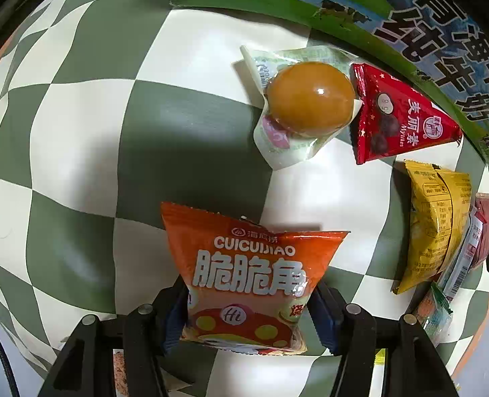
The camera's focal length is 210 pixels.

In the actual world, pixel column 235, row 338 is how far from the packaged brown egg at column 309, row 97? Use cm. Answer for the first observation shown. roughly 10.1 cm
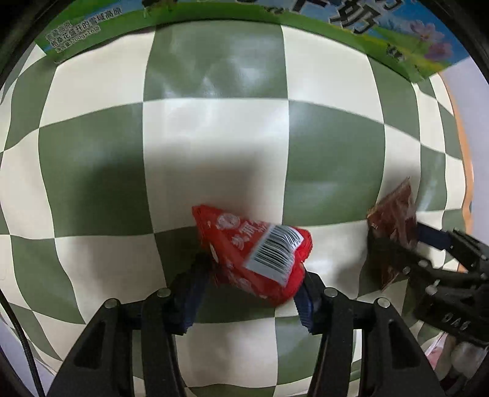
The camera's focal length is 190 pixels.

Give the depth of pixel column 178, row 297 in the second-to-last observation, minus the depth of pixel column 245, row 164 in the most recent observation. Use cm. -2.4 cm
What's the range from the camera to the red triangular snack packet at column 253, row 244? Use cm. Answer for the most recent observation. roughly 8.4 cm
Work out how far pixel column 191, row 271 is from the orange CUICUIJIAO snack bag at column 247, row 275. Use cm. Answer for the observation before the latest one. roughly 2.1 cm
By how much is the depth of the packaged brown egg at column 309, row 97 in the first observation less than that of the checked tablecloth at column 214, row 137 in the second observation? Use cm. 2.2 cm
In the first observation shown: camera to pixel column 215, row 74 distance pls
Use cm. roughly 9.4 cm
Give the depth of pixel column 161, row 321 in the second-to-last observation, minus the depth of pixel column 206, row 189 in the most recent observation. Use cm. -4.1 cm
